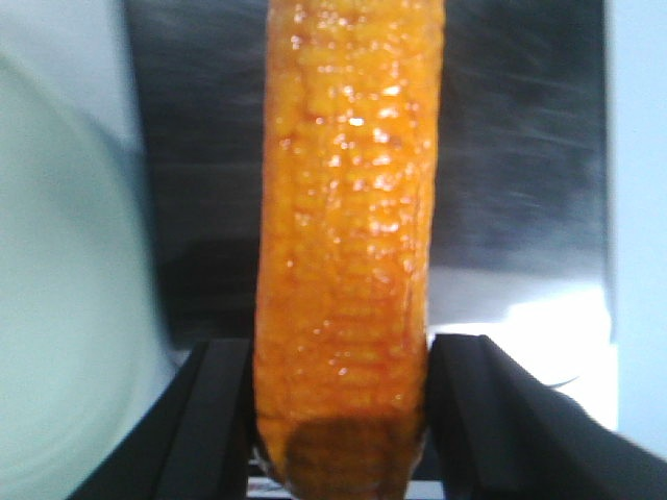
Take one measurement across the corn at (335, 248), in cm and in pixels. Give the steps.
Actual size: about 3.2 cm
Edge pixels: (262, 245), (427, 252)
Size in pixels = sqrt((427 - 262)^2 + (252 - 245)^2) = 165 px
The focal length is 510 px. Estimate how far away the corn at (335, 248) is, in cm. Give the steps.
Depth = focal length * actual size / size in pixels = 510 * 3.2 / 165 = 9.9 cm
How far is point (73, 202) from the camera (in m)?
0.18
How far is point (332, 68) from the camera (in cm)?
9.1
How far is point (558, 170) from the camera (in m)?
0.15
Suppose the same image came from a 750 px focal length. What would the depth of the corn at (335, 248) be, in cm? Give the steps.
Depth = focal length * actual size / size in pixels = 750 * 3.2 / 165 = 14.5 cm
